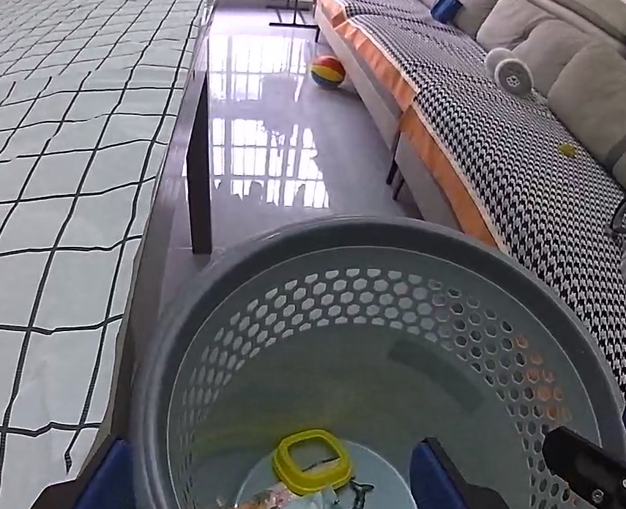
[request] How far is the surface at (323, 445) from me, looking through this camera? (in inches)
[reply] 16.2 in
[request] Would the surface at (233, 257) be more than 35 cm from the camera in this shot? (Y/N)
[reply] N
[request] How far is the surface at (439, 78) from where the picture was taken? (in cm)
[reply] 121.6 cm
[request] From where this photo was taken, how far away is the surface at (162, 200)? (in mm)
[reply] 234 mm
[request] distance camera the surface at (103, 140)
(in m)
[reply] 0.265 m
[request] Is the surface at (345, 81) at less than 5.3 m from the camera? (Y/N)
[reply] Y
